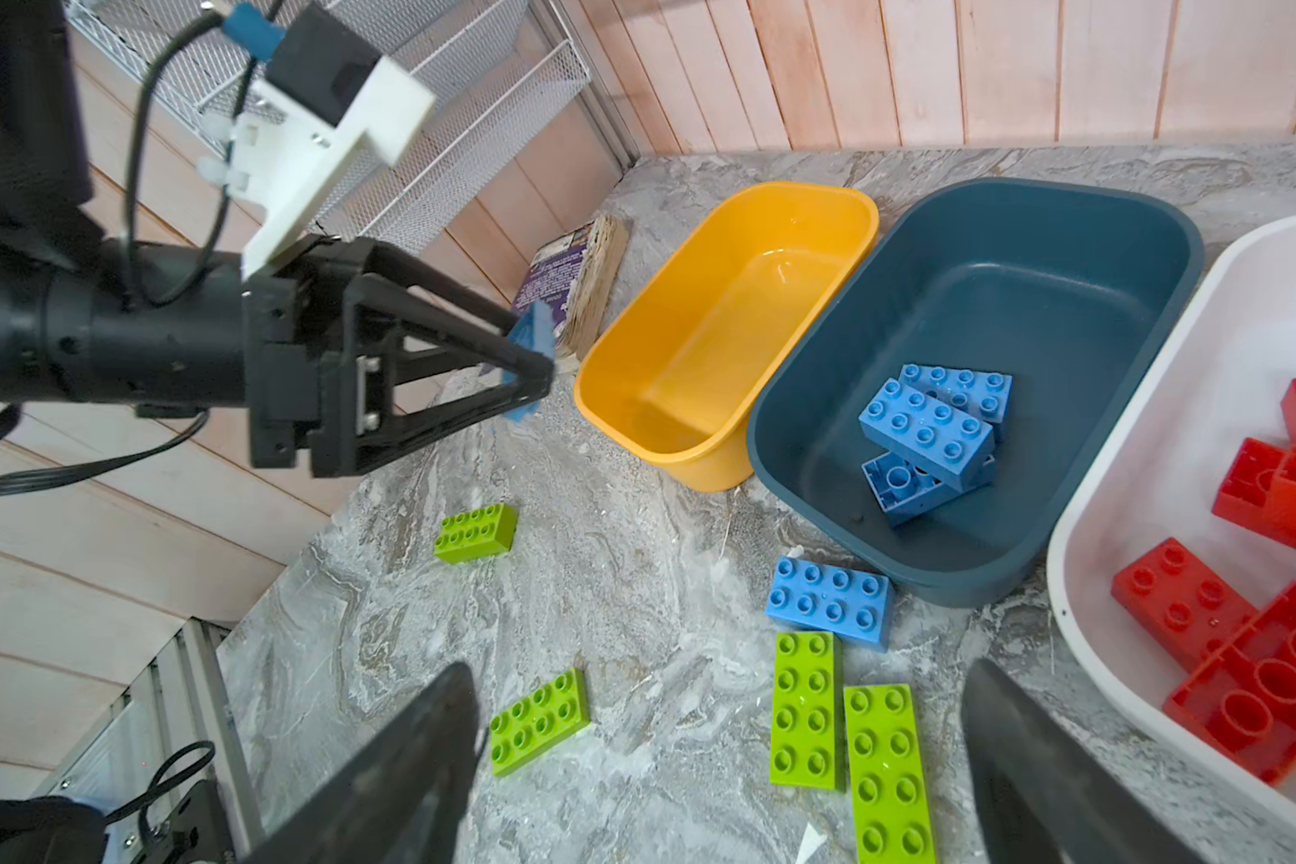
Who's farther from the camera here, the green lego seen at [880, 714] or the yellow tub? yellow tub
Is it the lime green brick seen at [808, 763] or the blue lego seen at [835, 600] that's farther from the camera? blue lego
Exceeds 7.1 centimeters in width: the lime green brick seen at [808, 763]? Nope
